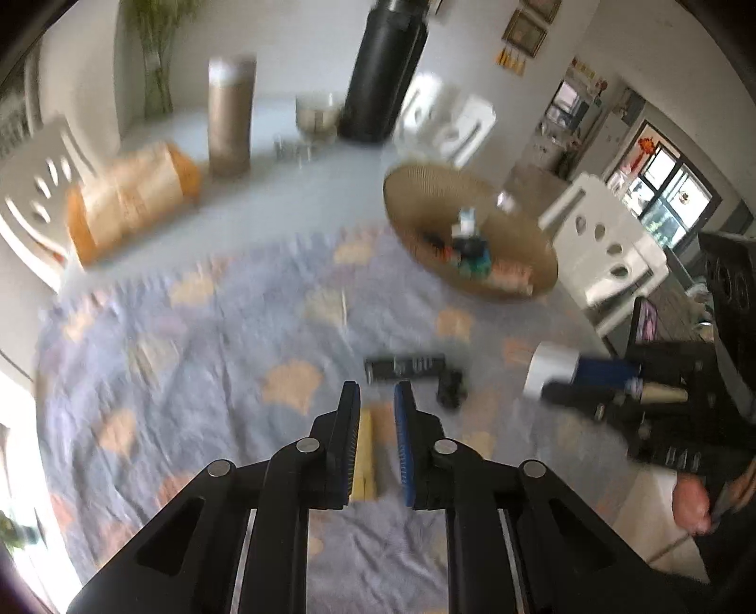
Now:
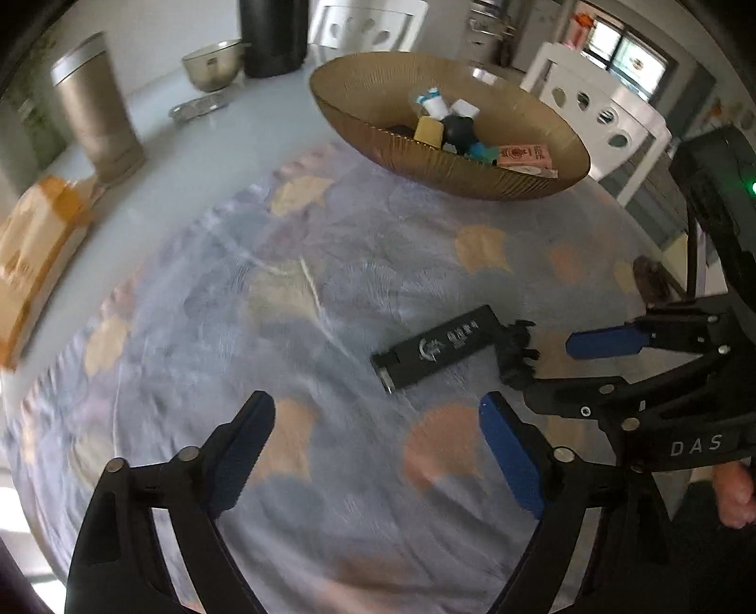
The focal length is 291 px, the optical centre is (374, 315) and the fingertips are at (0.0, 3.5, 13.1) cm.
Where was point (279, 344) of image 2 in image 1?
[315, 335]
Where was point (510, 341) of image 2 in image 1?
[448, 377]
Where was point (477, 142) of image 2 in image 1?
[483, 255]
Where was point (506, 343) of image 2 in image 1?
[445, 378]
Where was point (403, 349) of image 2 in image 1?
[384, 362]
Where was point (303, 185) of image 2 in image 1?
[357, 249]
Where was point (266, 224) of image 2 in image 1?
[328, 265]
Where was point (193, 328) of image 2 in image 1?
[264, 308]
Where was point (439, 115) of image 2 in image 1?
[466, 231]
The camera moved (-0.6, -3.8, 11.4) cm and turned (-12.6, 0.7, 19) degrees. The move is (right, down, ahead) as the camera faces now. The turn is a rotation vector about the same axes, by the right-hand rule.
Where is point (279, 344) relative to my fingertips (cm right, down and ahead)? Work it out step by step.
In image 1: (315, 335)
Lens distortion: small
Corrected for the turn = (315, 335) rotated by (12.6, -0.7, -19) degrees = (310, 291)
Disparity in y = 291 - 344 = -53 px
Pixels from centre = 291 - 315 = -24 px
Depth = (focal length × move down - pixels from centre × move ahead) / disparity = (291 × (-3.8) - (-24) × 11.4) / (-53) = (-1105.8 - (-273.6)) / (-53) = -832.2 / (-53) = 15.7 cm
Right of the camera ≈ -5.4 cm
Down from the camera ≈ 1.6 cm
Offset = (right, down, depth) - fingertips = (-5.4, 1.6, 15.7) - (0.0, 3.5, 13.1) = (-5.4, -1.9, 2.6) cm
If I closed now, would that point be between the fingertips? no
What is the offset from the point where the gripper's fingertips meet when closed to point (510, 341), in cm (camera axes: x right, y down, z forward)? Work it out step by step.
In image 1: (448, 377)
Lens distortion: too large to triangulate
Depth by eye ≈ 15.5 cm
Right of the camera ≈ 7.8 cm
Down from the camera ≈ 1.5 cm
Offset = (right, down, depth) - fingertips = (7.8, 1.5, 15.5) - (0.0, 3.5, 13.1) = (7.8, -2.0, 2.4) cm
If I closed now, would that point be between the fingertips? no
